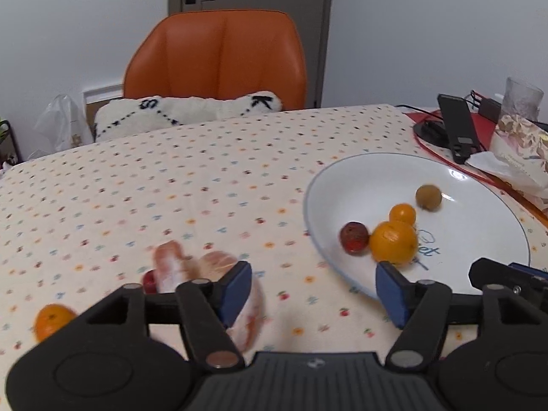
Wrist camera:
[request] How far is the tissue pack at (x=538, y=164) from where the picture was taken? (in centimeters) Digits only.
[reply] 32.6
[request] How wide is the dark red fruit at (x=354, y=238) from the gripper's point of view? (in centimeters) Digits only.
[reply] 2.5
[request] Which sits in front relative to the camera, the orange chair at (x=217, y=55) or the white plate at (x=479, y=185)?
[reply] white plate
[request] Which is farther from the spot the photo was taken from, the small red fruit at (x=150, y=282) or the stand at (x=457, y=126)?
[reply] stand
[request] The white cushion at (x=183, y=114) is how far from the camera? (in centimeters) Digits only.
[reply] 65.1
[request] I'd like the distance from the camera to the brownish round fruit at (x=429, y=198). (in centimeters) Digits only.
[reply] 30.2
